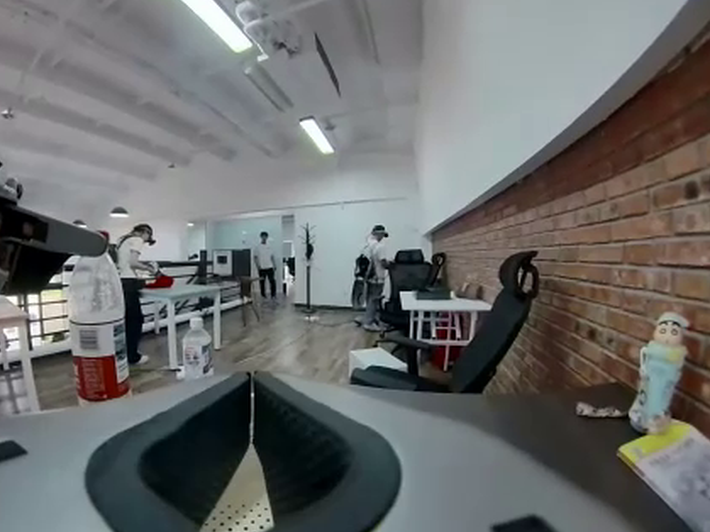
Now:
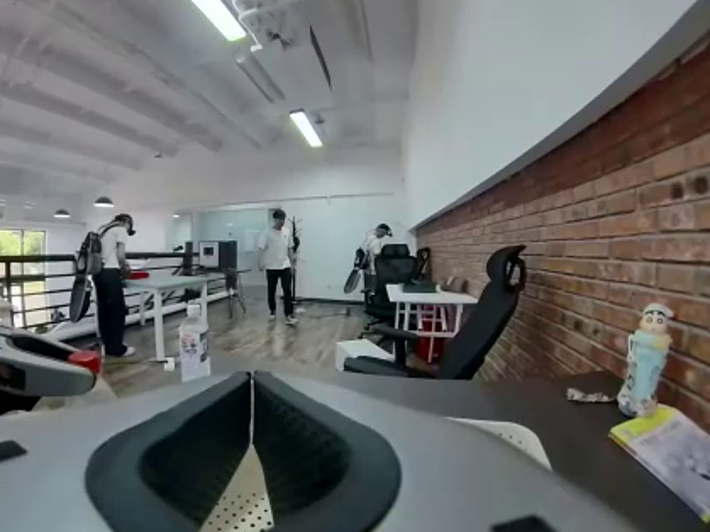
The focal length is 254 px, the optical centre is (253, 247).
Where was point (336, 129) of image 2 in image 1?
[347, 135]
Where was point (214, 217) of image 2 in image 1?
[228, 226]
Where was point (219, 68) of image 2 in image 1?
[227, 79]
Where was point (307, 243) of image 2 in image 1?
[321, 250]
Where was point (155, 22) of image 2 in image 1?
[163, 36]
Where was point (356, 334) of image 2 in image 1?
[371, 342]
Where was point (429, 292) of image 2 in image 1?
[443, 299]
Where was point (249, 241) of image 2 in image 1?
[263, 249]
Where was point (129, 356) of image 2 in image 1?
[143, 364]
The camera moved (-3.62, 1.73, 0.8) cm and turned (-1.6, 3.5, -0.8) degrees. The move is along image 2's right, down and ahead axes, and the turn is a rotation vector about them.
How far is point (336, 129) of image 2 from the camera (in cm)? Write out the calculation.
In image 1: (347, 135)
Lens distortion: too large to triangulate
Estimated depth ~ 423.2 cm
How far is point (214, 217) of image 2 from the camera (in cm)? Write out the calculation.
In image 1: (228, 226)
Lens distortion: small
Corrected for the turn = (228, 226) rotated by (1.6, -3.5, 0.8) degrees = (212, 218)
Disparity in x = 212 - 214 = -2 px, too small to triangulate
Estimated depth ~ 568.5 cm
